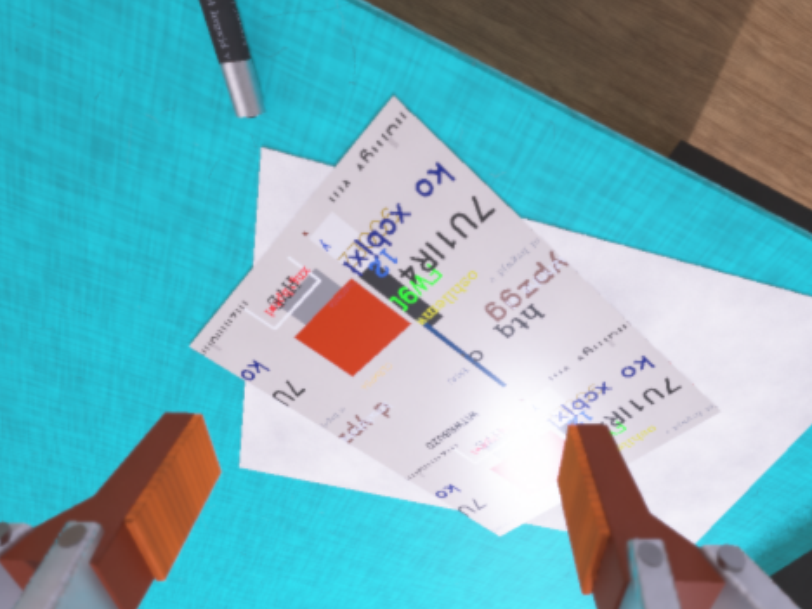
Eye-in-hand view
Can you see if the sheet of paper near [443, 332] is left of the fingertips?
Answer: No
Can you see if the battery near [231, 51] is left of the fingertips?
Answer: Yes
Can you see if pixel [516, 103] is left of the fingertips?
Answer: No
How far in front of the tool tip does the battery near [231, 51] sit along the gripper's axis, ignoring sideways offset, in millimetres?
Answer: 139 mm
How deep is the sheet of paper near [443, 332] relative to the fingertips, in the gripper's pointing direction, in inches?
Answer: 6.0 in
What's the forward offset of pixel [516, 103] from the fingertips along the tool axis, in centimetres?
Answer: 15.2 cm
